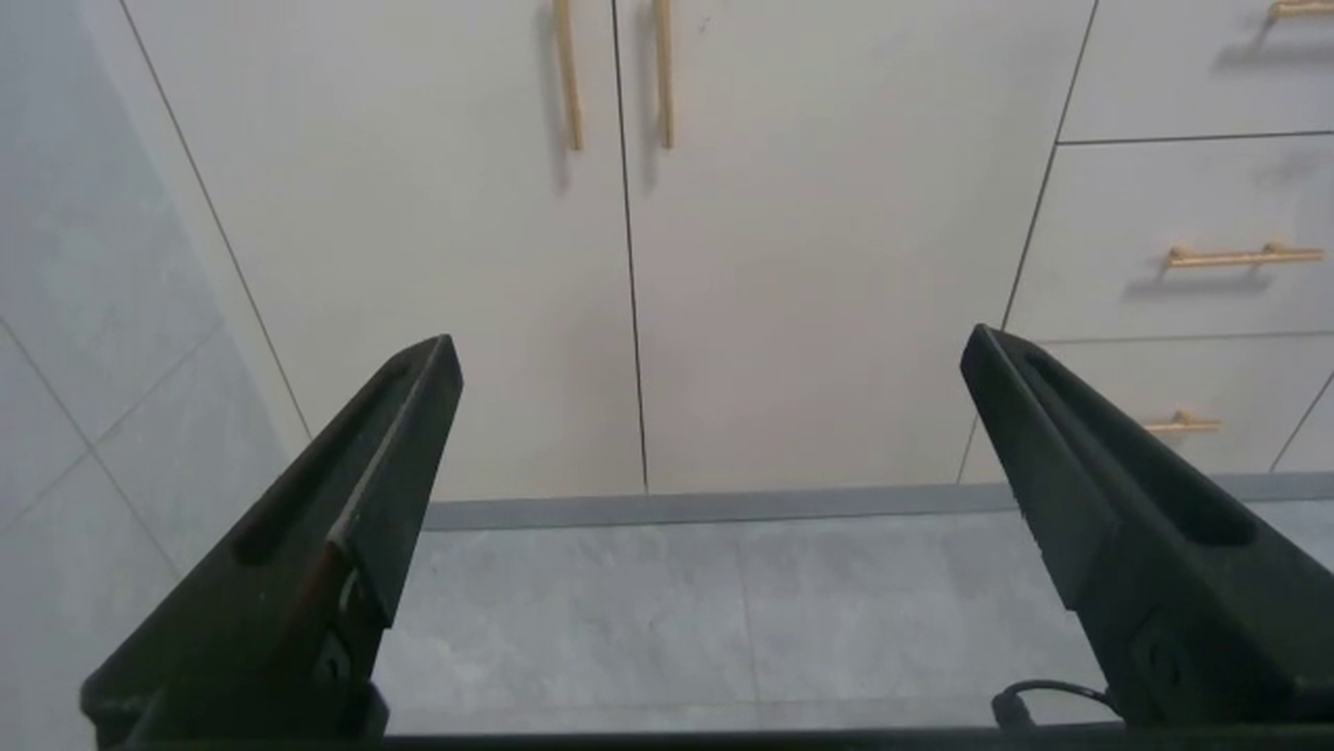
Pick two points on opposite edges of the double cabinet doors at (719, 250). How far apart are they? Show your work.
Actual size ~ 82.3 cm
Endpoints: (232, 250), (1022, 250)
Size in pixels = 1022 - 232 = 790 px
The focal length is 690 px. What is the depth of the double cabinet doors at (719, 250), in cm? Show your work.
Depth = focal length * actual size / size in pixels = 690 * 82.3 / 790 = 71.9 cm
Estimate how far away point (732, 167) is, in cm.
66.7
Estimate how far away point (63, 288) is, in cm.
54.0
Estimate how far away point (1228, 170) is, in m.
0.693
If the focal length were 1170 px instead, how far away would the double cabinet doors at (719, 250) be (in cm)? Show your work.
Depth = focal length * actual size / size in pixels = 1170 * 82.3 / 790 = 121.9 cm
